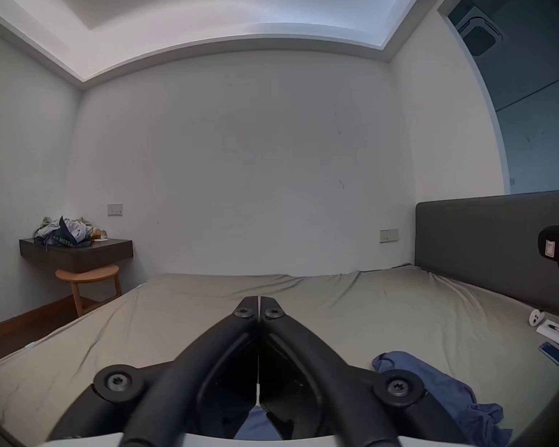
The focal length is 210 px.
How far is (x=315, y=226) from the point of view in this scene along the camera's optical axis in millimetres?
1435

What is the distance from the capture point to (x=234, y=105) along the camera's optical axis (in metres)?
1.360

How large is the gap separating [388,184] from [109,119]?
2517 millimetres

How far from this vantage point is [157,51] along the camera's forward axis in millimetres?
1141

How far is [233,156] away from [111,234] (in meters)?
1.239

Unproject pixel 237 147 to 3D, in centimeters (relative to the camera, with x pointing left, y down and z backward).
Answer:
(29.6, -54.5, -137.7)

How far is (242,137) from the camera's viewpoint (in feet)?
4.515

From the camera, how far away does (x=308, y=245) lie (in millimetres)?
1437

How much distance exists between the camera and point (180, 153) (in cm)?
135.1

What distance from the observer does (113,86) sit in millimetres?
1257

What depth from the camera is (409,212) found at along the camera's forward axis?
1475 millimetres

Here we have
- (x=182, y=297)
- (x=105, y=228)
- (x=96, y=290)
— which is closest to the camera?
(x=182, y=297)

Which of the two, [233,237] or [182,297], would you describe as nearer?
[182,297]

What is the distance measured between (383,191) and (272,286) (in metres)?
1.074

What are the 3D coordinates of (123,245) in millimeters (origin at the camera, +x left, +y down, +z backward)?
(1163, 188, -1241)

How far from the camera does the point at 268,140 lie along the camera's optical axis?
4.558 feet

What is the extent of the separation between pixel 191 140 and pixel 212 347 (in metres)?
1.580

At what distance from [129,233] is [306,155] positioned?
59.48 inches

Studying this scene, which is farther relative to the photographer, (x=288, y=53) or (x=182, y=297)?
(x=288, y=53)

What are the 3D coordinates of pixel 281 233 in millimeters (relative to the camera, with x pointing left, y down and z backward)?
(-12, 69, -1421)

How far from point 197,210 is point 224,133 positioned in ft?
1.975

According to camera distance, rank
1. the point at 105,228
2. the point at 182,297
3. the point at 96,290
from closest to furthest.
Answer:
1. the point at 182,297
2. the point at 96,290
3. the point at 105,228

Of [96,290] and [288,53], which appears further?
[288,53]
